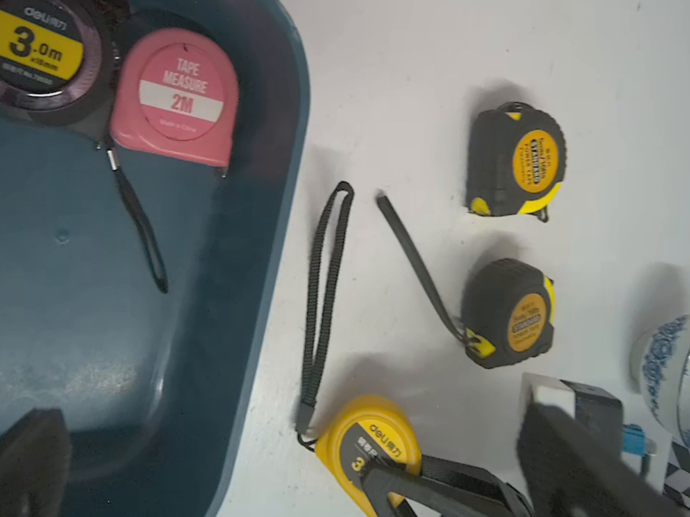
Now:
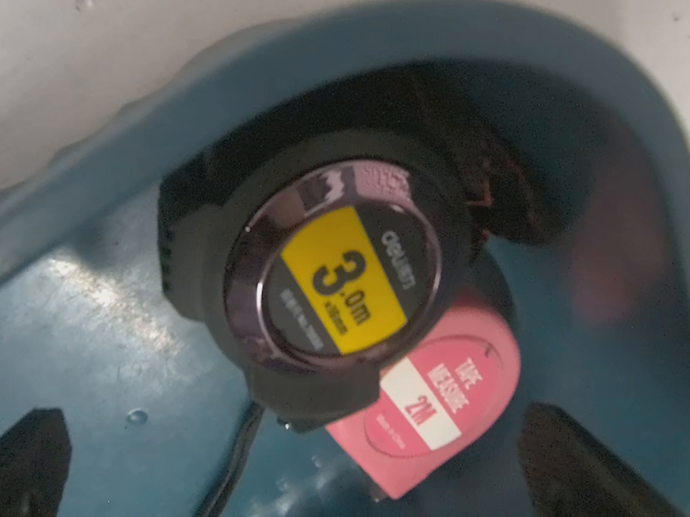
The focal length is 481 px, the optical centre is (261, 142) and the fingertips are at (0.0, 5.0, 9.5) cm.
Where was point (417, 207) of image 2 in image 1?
out of view
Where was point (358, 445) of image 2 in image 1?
[164, 144]
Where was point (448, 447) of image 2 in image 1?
[224, 114]
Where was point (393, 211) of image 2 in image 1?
out of view
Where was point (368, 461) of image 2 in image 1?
[182, 151]
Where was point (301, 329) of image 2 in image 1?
[31, 78]
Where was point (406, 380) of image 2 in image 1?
[154, 91]
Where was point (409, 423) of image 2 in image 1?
[183, 114]
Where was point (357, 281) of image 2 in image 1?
[35, 40]
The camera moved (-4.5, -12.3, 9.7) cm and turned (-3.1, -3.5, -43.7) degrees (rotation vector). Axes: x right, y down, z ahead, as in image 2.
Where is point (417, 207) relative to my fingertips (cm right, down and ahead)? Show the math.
Match in image 1: out of view, so can't triangulate
Depth by eye ≈ 9.1 cm
Right of the camera = (x - centre x) × depth / focal length = (417 - 261) × 9.1 / 481 = 3.0 cm
Down from the camera = (y - centre y) × depth / focal length = (207 - 142) × 9.1 / 481 = 1.2 cm
Offset = (right, down, depth) - fingertips = (3.0, 1.2, 9.1) - (0.0, 5.0, 9.5) = (3.0, -3.8, -0.4) cm
Between the fingers? no
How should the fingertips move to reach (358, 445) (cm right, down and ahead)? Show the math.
Match in image 1: (164, 144)
Lens distortion: small
Corrected for the turn = (164, 144) rotated by (3.1, 3.5, 43.7) degrees = (226, 64)
Shift in y = 64 - 445 = -381 px
Pixels from centre = 64 - 142 = -78 px
Depth = (focal length × move down - pixels from centre × move ahead) / shift = (481 × (-12.3) - (-78) × 9.7) / (-381) = (-5916.3 - (-756.6)) / (-381) = -5159.7 / (-381) = 13.5 cm
Right of the camera ≈ 2.7 cm
Down from the camera ≈ 8.0 cm
Offset = (right, down, depth) - fingertips = (2.7, 8.0, 13.5) - (0.0, 5.0, 9.5) = (2.7, 3.0, 4.0) cm
Between the fingers? no
